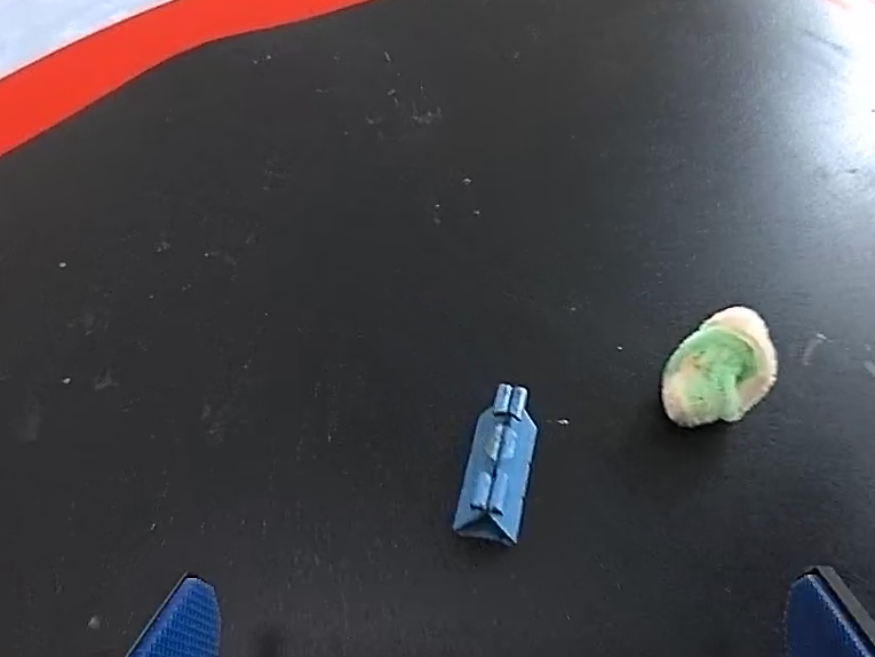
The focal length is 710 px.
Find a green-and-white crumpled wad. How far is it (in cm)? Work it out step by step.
Location: (716, 367)
Edge pixels: (688, 337), (750, 410)
Size in pixels = √((750 - 688)² + (410 - 337)²) = 96 px
True size ≈ 2.5 cm
Distance from the camera = focal length · true size / size in pixels = 710 · 2.5 / 96 = 18.5 cm
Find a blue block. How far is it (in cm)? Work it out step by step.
Location: (496, 464)
Edge pixels: (482, 541), (516, 386)
Size in pixels = √((516 - 482)² + (541 - 386)²) = 159 px
True size ≈ 3.7 cm
Distance from the camera = focal length · true size / size in pixels = 710 · 3.7 / 159 = 16.5 cm
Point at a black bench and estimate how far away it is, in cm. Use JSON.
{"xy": [264, 253], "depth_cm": 20.8}
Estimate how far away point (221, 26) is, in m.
0.290
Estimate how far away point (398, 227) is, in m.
0.217
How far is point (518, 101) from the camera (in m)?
0.261
